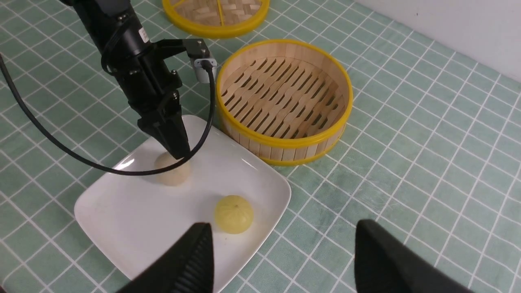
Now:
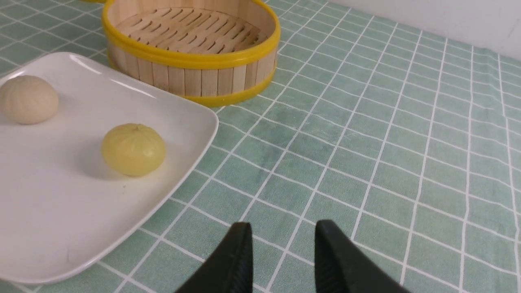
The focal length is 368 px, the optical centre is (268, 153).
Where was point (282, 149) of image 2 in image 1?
[336, 214]
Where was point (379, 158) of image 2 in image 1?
[411, 232]
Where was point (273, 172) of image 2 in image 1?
[325, 236]
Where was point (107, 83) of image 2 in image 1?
[216, 141]
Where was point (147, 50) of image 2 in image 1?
[248, 132]
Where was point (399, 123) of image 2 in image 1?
[439, 196]
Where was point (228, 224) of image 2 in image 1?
[288, 276]
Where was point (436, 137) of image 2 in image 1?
[466, 215]
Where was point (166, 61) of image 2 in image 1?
[259, 141]
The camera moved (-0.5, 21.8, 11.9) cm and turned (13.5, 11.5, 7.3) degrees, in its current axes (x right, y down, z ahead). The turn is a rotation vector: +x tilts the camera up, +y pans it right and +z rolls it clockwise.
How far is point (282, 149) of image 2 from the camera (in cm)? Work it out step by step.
In image 1: (336, 214)
Lens distortion: small
Without the rotation = (336, 214) rotated by (-13.5, -11.5, -7.3) degrees = (277, 301)
Shift in y = 301 - 149 = 152 px
Pixels from centre = 301 - 153 = 148 px
Depth = (focal length * move down - pixels from centre * move ahead) / shift = (368 * 21.8 - 148 * 11.9) / 152 = (8022.4 - 1761.2) / 152 = 6261.2 / 152 = 41.2 cm
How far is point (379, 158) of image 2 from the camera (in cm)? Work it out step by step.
In image 1: (411, 232)
Lens distortion: small
Without the rotation = (411, 232) rotated by (-13.5, -11.5, -7.3) degrees = (353, 306)
Shift in y = 306 - 158 = 148 px
Pixels from centre = 306 - 153 = 153 px
Depth = (focal length * move down - pixels from centre * move ahead) / shift = (368 * 21.8 - 153 * 11.9) / 148 = (8022.4 - 1820.7) / 148 = 6201.7 / 148 = 41.9 cm
